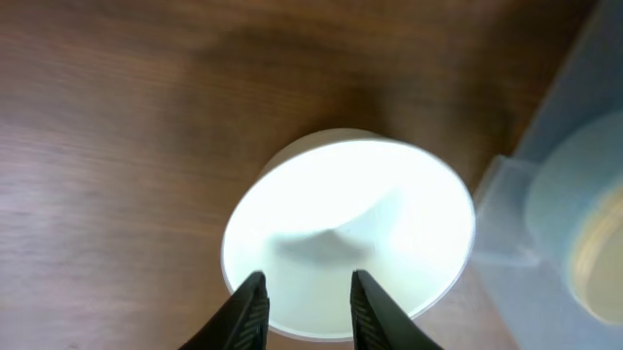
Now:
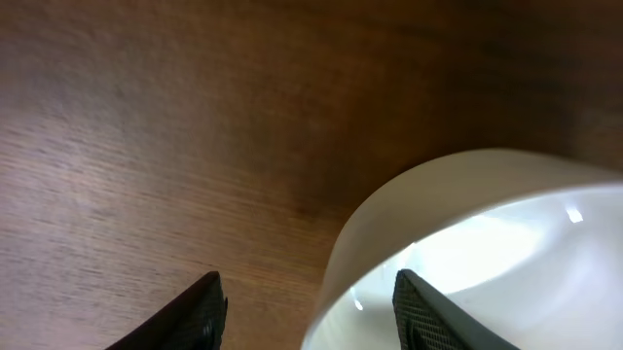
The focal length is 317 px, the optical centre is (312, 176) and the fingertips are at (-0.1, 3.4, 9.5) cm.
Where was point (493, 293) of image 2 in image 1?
[361, 223]
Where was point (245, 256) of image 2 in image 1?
[195, 214]
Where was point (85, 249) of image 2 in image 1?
[78, 221]
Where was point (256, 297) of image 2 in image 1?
[206, 244]
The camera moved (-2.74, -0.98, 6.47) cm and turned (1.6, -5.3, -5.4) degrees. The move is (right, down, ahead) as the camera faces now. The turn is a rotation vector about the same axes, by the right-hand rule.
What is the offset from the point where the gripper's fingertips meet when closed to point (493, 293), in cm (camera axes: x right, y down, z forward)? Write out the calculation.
Same point in image 1: (361, 223)
Lens distortion: small
With the camera's turn undone = (361, 223) rotated by (-1.6, 5.3, 5.4) degrees = (387, 239)
Shift in x = 387 - 493 = -106 px
Pixels from centre = 387 - 312 = 75 px
Depth = (focal length * move right - pixels from centre * move ahead) / shift = (317 * (-2.74) - 75 * 6.47) / (-106) = (-868.58 - 485.25) / (-106) = -1353.83 / (-106) = 12.8 cm
Right of the camera = (x - centre x) * depth / focal length = (493 - 312) * 12.8 / 317 = 7.3 cm
Down from the camera = (y - centre y) * depth / focal length = (293 - 176) * 12.8 / 317 = 4.7 cm
Offset = (right, down, depth) - fingertips = (7.3, 4.7, 12.8) - (-0.1, 3.4, 9.5) = (7.4, 1.3, 3.3) cm
If I closed now, would that point be between the fingertips? no
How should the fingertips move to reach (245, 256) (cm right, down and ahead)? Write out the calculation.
Same point in image 1: (195, 214)
Lens distortion: small
With the camera's turn undone = (195, 214) rotated by (-1.6, 5.3, 5.4) degrees = (224, 212)
Shift in y = 212 - 256 = -44 px
Pixels from centre = 212 - 176 = 36 px
Depth = (focal length * move down - pixels from centre * move ahead) / shift = (317 * (-0.98) - 36 * 6.47) / (-44) = (-310.66 - 232.92) / (-44) = -543.58 / (-44) = 12.4 cm
Right of the camera = (x - centre x) * depth / focal length = (245 - 312) * 12.4 / 317 = -2.6 cm
Down from the camera = (y - centre y) * depth / focal length = (256 - 176) * 12.4 / 317 = 3.1 cm
Offset = (right, down, depth) - fingertips = (-2.6, 3.1, 12.4) - (-0.1, 3.4, 9.5) = (-2.5, -0.3, 2.9) cm
If I closed now, would that point be between the fingertips? no
